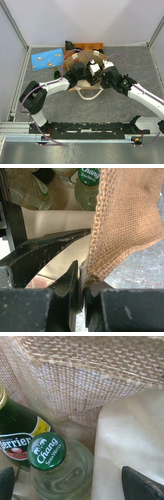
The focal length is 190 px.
how much further does the gripper need to advance to be level with the green Perrier bottle at (8, 421)
Report lengths in metres. Number only. 0.036
is the gripper right of the green Perrier bottle at (8, 421)
Yes or no? Yes.
